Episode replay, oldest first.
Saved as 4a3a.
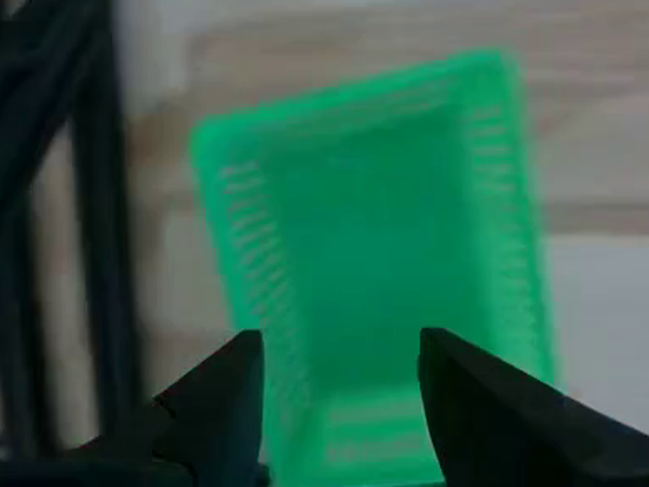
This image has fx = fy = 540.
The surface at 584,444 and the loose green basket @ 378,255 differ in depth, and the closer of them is the surface at 584,444.
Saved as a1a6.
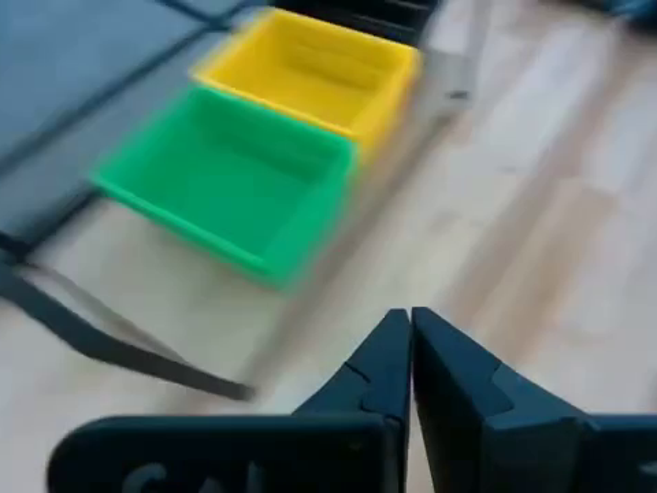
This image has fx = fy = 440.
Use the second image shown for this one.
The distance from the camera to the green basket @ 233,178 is 38.8 centimetres.
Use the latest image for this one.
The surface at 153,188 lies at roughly 35.3 centimetres from the camera.
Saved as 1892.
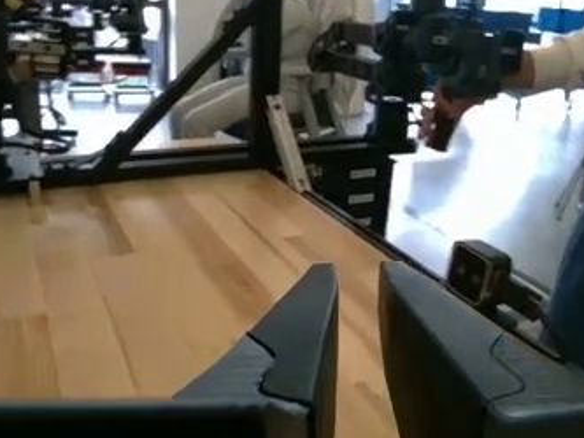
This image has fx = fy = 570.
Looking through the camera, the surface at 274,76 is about 79.3 centimetres away.
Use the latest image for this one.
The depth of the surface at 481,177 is 371.1 centimetres.
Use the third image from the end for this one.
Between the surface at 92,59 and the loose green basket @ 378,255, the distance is 15.2 centimetres.
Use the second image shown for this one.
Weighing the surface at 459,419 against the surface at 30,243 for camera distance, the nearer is the surface at 459,419.
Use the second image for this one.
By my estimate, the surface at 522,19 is 57.9 centimetres from the camera.
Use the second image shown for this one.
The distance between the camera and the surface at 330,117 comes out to 42.2 centimetres.
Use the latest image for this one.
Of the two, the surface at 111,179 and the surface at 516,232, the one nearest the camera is the surface at 111,179.
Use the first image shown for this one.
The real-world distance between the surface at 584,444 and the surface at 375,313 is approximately 19.7 centimetres.
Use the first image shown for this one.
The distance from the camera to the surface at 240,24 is 24.4 centimetres.
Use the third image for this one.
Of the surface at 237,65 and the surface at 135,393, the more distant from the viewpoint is the surface at 237,65.
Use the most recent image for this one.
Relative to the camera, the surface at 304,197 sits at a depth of 74.0 centimetres.
